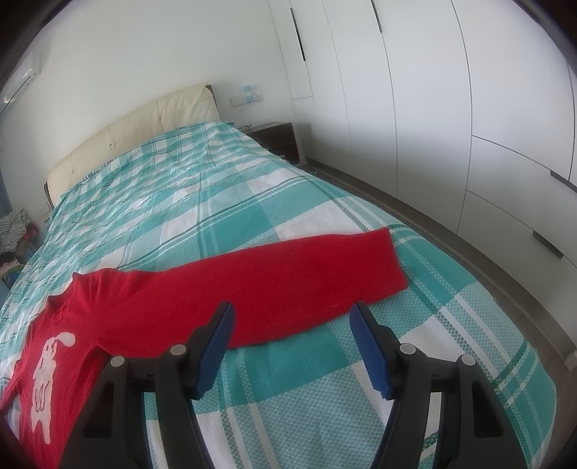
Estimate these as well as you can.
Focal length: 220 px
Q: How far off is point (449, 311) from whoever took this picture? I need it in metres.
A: 0.13 metres
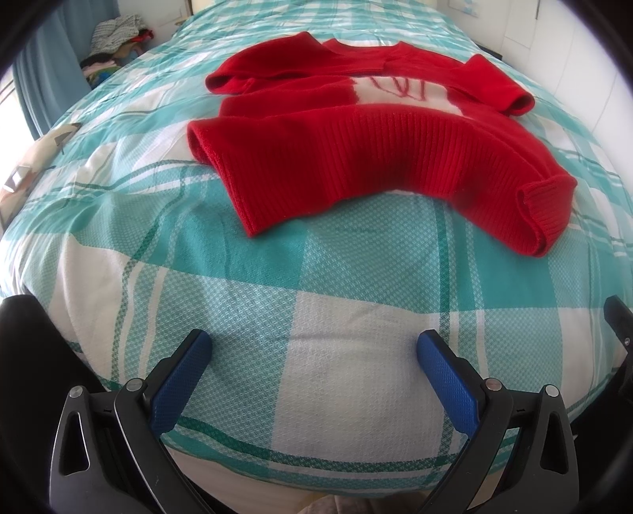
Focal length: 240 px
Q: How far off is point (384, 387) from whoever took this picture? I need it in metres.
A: 0.09 metres
